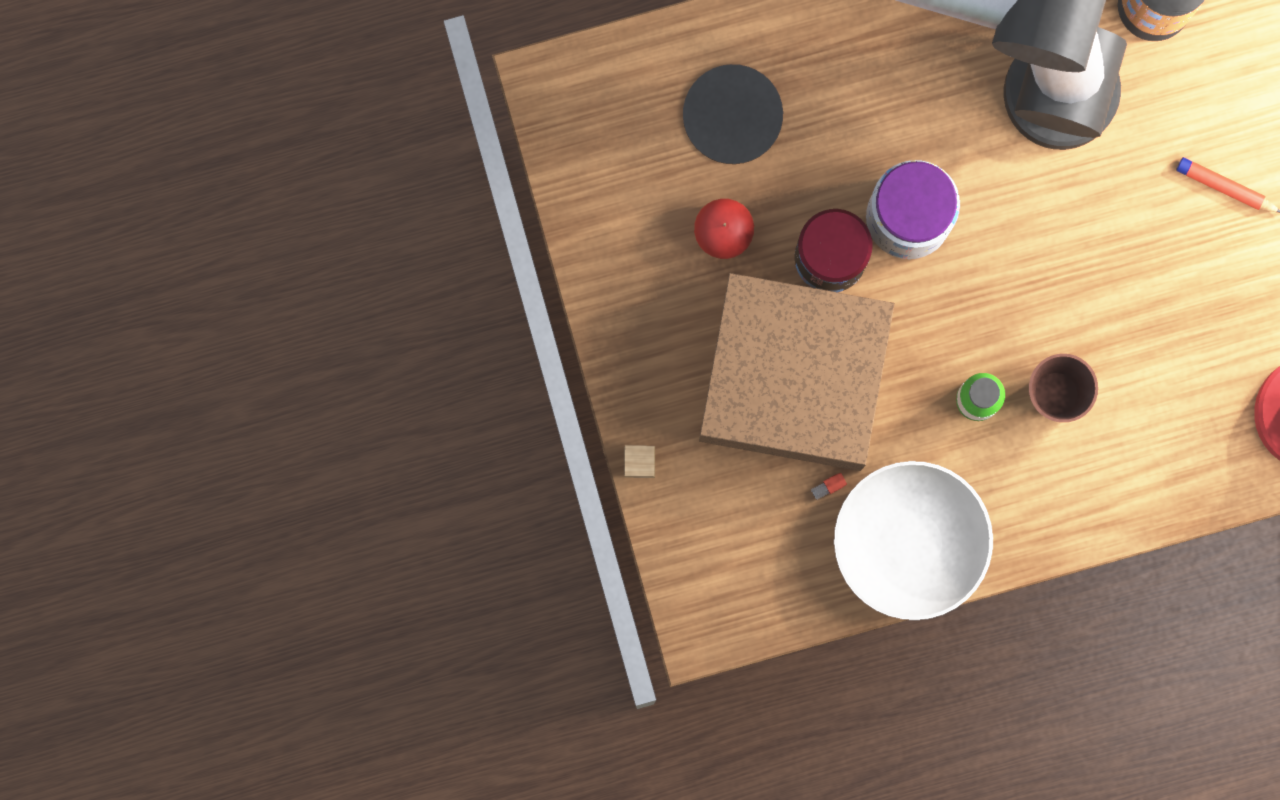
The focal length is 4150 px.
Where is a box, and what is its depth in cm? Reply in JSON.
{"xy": [796, 372], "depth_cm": 413.3}
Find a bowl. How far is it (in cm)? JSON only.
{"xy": [913, 540], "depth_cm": 421.4}
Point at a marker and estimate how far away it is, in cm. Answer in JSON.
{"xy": [1225, 185], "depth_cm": 423.0}
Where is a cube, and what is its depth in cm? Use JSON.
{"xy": [639, 462], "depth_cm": 419.4}
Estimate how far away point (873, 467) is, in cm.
422.4
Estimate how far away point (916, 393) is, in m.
4.23
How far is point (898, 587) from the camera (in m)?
4.21
